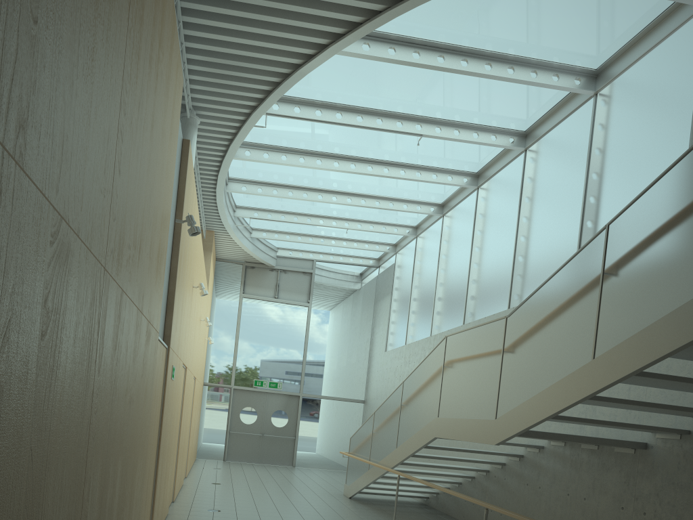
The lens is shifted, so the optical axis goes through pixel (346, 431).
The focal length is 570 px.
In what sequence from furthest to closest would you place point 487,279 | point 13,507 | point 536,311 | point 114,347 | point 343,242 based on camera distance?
point 343,242, point 487,279, point 536,311, point 114,347, point 13,507

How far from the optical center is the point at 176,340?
20.9ft

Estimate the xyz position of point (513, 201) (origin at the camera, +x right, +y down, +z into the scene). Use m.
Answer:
(2.64, -3.65, 9.10)

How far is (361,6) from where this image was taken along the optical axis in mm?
5324

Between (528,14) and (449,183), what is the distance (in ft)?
14.1

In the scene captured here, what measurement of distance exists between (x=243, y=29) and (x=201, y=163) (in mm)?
3873

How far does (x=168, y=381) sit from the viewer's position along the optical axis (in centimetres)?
598

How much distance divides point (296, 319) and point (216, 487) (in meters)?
7.42

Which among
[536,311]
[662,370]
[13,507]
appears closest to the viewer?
[13,507]

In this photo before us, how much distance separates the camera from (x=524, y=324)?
5.21m

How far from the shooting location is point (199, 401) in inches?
583

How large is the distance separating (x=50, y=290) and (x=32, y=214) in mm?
277

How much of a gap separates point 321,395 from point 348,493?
6161 mm

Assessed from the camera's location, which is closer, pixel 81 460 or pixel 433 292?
pixel 81 460

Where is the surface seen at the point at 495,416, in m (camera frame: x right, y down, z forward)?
(1.45, -0.16, 5.57)

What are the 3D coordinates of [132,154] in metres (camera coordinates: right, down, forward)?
(-1.08, -1.41, 2.91)

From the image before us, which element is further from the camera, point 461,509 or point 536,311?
point 461,509

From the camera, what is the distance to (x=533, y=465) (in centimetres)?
771

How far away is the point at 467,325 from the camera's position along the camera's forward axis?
10.3 meters

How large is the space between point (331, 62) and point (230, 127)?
5.57 ft

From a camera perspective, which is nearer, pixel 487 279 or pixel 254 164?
pixel 487 279

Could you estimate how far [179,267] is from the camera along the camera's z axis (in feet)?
19.5

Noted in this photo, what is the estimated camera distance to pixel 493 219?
32.0 feet
